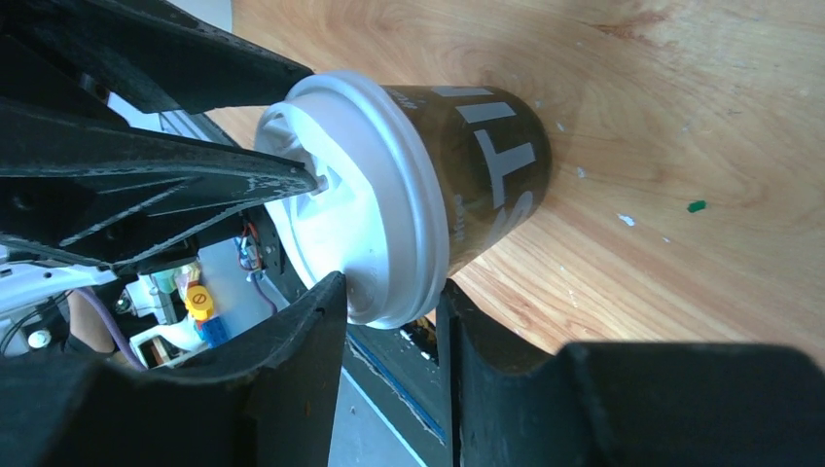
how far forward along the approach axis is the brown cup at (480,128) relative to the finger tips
That'd be 4.0 centimeters.
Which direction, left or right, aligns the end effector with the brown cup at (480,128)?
My answer: right.
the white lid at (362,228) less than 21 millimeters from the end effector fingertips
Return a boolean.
False
